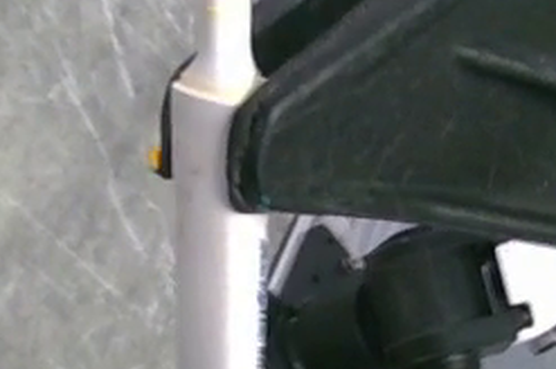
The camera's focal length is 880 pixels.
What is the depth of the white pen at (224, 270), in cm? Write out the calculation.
True span ≈ 1.1 cm
Endpoints: (177, 273), (262, 269)
Apparent span = sqrt((262 - 177)^2 + (273 - 269)^2) = 85 px
Distance from the camera = focal length * true span / apparent span = 880 * 1.1 / 85 = 11.4 cm
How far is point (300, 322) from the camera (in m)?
0.55
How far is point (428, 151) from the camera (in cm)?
11.9
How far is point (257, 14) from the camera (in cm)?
12.0
